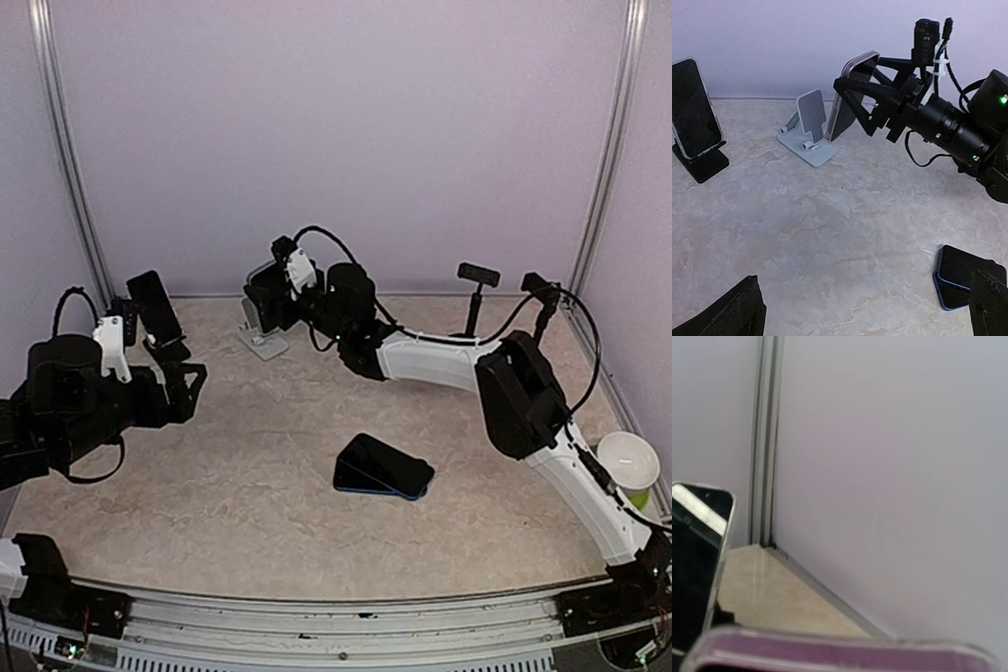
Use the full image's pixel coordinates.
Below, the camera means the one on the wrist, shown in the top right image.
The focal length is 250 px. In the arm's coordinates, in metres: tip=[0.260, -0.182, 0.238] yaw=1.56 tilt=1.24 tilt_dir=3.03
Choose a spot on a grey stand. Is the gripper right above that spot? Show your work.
Grey stand: at (810, 129)
Where the gripper would land: (811, 335)
Offset right in the image ~ -0.044 m
Offset up in the image ~ 0.315 m
Image right, in the arm's axes = (cos(yaw), sin(yaw)) = (cos(1.56), sin(1.56)) = (0.011, 1.000)
Image up, in the arm's axes = (-sin(yaw), cos(yaw)) = (-1.000, 0.011)
Move = offset right * image right + offset up * image up = -0.044 * (0.011, 1.000) + 0.315 * (-1.000, 0.011) = (-0.315, -0.041) m
New position = tip + move = (0.260, -0.182) + (-0.315, -0.041) = (-0.055, -0.223) m
Length of the move = sqrt((-0.315)**2 + (-0.041)**2) = 0.318 m
Lined up (within 0.02 m)? 0.318 >= 0.02, so no
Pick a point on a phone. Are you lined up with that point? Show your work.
Phone: at (843, 115)
Where the gripper would land: (811, 335)
Offset right in the image ~ 0.000 m
Offset up in the image ~ 0.269 m
Image right, in the arm's axes = (cos(yaw), sin(yaw)) = (cos(1.56), sin(1.56)) = (0.011, 1.000)
Image up, in the arm's axes = (-sin(yaw), cos(yaw)) = (-1.000, 0.011)
Move = offset right * image right + offset up * image up = 0.000 * (0.011, 1.000) + 0.269 * (-1.000, 0.011) = (-0.269, 0.003) m
New position = tip + move = (0.260, -0.182) + (-0.269, 0.003) = (-0.009, -0.179) m
Length of the move = sqrt((-0.269)**2 + 0.003**2) = 0.269 m
Lined up (within 0.02 m)? 0.269 >= 0.02, so no
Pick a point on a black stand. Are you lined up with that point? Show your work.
Black stand: at (702, 164)
Where the gripper would land: (811, 335)
Offset right in the image ~ -0.222 m
Offset up in the image ~ 0.233 m
Image right, in the arm's axes = (cos(yaw), sin(yaw)) = (cos(1.56), sin(1.56)) = (0.011, 1.000)
Image up, in the arm's axes = (-sin(yaw), cos(yaw)) = (-1.000, 0.011)
Move = offset right * image right + offset up * image up = -0.222 * (0.011, 1.000) + 0.233 * (-1.000, 0.011) = (-0.235, -0.219) m
New position = tip + move = (0.260, -0.182) + (-0.235, -0.219) = (0.025, -0.401) m
Length of the move = sqrt((-0.235)**2 + (-0.219)**2) = 0.321 m
Lined up (within 0.02 m)? 0.321 >= 0.02, so no
